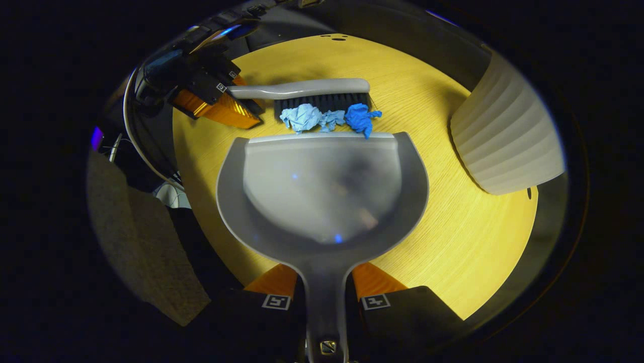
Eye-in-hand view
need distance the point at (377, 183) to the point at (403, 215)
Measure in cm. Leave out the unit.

5

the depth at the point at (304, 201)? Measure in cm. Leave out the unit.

17

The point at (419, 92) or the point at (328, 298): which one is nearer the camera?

point at (328, 298)

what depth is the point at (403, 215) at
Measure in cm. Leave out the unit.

14

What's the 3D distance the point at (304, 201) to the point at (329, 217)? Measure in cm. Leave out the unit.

3

